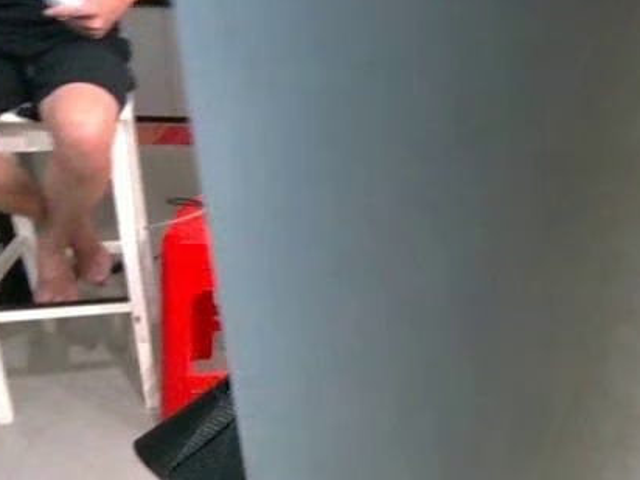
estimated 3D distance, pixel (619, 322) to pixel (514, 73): 0.8 in
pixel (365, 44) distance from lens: 1.6 in
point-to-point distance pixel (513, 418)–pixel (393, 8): 1.2 in
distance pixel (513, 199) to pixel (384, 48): 0.5 in
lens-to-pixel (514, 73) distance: 1.5 in
